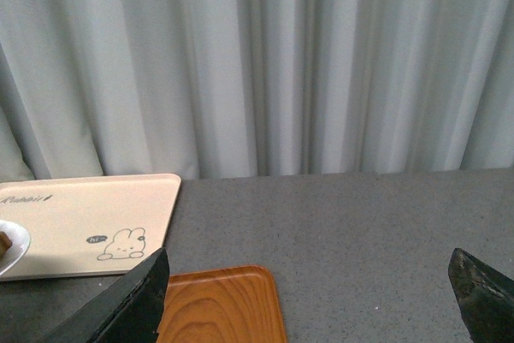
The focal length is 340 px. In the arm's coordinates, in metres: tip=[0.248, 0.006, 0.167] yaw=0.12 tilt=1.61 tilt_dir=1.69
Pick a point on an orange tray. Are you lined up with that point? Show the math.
Orange tray: pixel (221, 330)
Where the gripper would land, going straight down: below the image
Offset right in the image ≈ -0.079 m
Offset up in the image ≈ 0.191 m
Image right, in the arm's axes = (cos(yaw), sin(yaw)) = (cos(0.12), sin(0.12)) = (0.993, 0.120)
Image up, in the arm's axes = (-sin(yaw), cos(yaw)) = (-0.120, 0.993)
Move = offset right × image right + offset up × image up = -0.079 × (0.993, 0.120) + 0.191 × (-0.120, 0.993) = (-0.101, 0.180) m
New position = tip + move = (0.248, 0.006) + (-0.101, 0.180) = (0.147, 0.186) m
Distance to move = √((-0.101)² + 0.180²) = 0.206 m
Lined up (within 0.02 m)? 0.206 ≥ 0.02, so no
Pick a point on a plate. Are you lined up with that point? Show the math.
Plate: pixel (15, 232)
Where the gripper would land, going straight down: below the image
Offset right in the image ≈ -0.324 m
Offset up in the image ≈ 0.250 m
Image right, in the arm's axes = (cos(yaw), sin(yaw)) = (cos(0.12), sin(0.12)) = (0.993, 0.120)
Image up, in the arm's axes = (-sin(yaw), cos(yaw)) = (-0.120, 0.993)
Move = offset right × image right + offset up × image up = -0.324 × (0.993, 0.120) + 0.250 × (-0.120, 0.993) = (-0.352, 0.209) m
New position = tip + move = (0.248, 0.006) + (-0.352, 0.209) = (-0.104, 0.215) m
Distance to move = √((-0.352)² + 0.209²) = 0.409 m
Lined up (within 0.02 m)? 0.409 ≥ 0.02, so no
